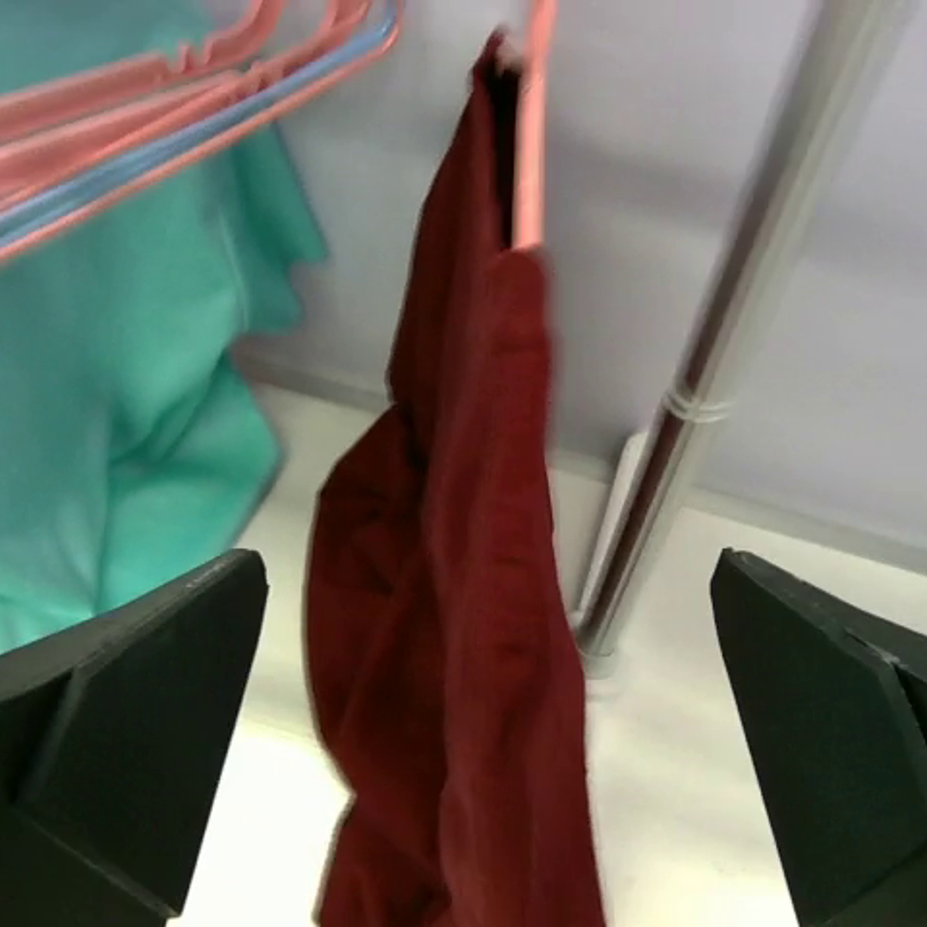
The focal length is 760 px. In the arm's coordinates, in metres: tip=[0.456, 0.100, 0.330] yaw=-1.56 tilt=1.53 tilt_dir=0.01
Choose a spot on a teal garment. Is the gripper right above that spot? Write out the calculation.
Teal garment: pixel (76, 449)
Where the gripper would land: (422, 870)
Gap right in the image ~ -0.225 m
Gap up in the image ~ 0.213 m
Image right, in the arm's axes = (cos(yaw), sin(yaw)) = (cos(-1.56), sin(-1.56)) = (0.011, -1.000)
Image up, in the arm's axes = (-sin(yaw), cos(yaw)) = (1.000, 0.011)
Move = gap right * image right + gap up * image up = -0.225 * (0.011, -1.000) + 0.213 * (1.000, 0.011) = (0.211, 0.227) m
New position = tip + move = (0.456, 0.100) + (0.211, 0.227) = (0.667, 0.327) m
Length of the move = sqrt(0.211**2 + 0.227**2) = 0.310 m
Lined up (within 0.02 m)? 0.310 >= 0.02, so no
